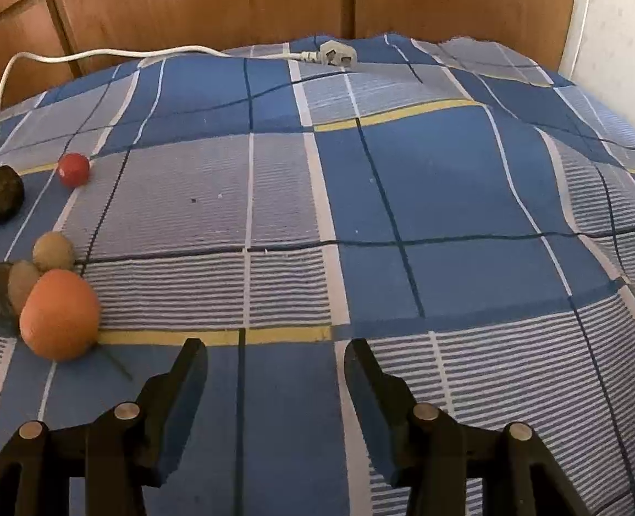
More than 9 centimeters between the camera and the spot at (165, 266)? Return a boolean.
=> true
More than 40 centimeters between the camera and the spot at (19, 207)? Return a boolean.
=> false
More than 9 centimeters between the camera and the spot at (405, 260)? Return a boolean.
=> true
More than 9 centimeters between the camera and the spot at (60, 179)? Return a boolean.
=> true
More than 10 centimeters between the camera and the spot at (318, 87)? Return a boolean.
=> true
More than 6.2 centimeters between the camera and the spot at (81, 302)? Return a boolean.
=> true
